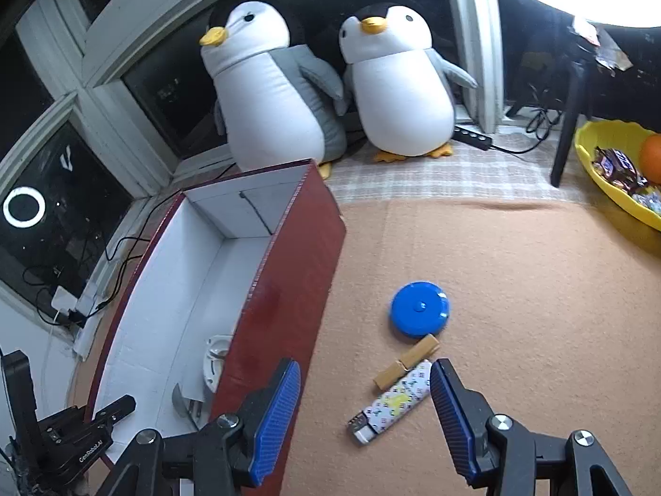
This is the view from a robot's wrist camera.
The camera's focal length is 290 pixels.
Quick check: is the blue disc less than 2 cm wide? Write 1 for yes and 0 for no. 0
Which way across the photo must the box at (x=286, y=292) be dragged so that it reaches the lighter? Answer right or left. right
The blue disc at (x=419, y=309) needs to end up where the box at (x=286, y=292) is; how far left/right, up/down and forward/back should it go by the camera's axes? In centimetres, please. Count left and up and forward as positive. [10.5, 1.5, -2.9]
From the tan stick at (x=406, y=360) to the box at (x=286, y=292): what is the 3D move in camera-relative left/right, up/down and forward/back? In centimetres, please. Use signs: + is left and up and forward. [9.1, 5.4, -1.1]
